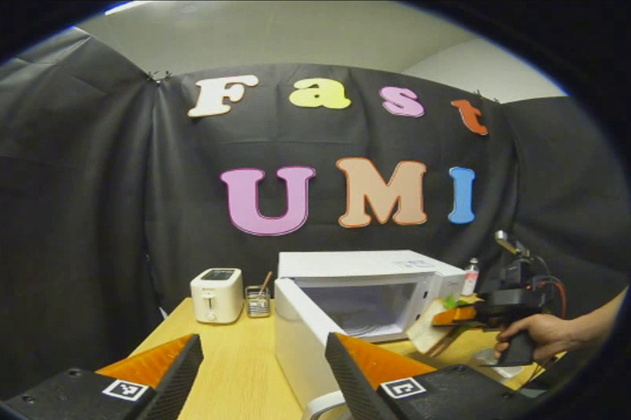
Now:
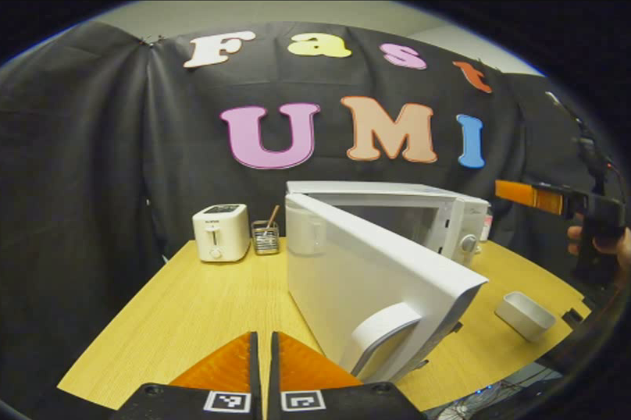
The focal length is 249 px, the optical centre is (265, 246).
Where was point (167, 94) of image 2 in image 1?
[171, 146]
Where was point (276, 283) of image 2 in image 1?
[264, 345]
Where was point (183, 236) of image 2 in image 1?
[181, 295]
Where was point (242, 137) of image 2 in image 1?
[240, 202]
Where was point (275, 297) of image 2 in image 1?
[264, 363]
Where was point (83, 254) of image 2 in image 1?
[86, 306]
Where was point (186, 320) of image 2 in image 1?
hidden
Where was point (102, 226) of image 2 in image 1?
[105, 281]
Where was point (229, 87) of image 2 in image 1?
[229, 145]
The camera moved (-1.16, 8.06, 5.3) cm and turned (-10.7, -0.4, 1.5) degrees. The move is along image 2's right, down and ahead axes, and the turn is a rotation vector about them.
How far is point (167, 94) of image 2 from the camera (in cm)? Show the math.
Match in image 1: (171, 146)
Lens distortion: too large to triangulate
Estimated depth ≈ 67.7 cm
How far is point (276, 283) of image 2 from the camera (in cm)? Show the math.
Match in image 1: (264, 345)
Lens distortion: too large to triangulate
Estimated depth ≈ 54.6 cm
